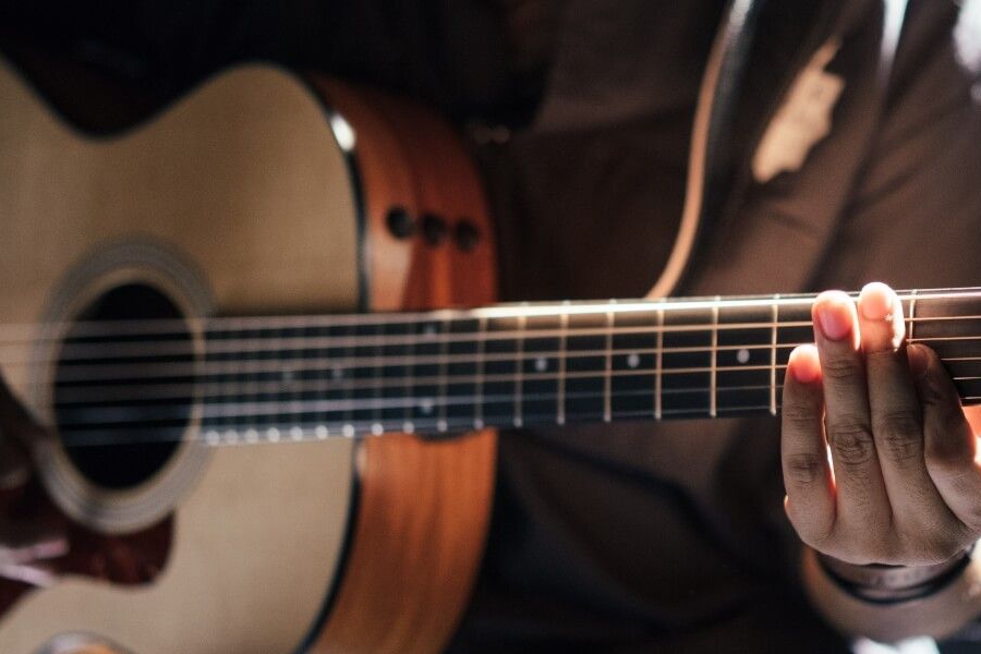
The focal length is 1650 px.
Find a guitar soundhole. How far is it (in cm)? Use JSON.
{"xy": [123, 386], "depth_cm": 78.6}
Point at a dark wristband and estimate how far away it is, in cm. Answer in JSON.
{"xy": [894, 578], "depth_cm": 70.2}
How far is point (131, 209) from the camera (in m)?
0.804
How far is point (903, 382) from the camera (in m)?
0.565
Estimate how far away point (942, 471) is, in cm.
57.2
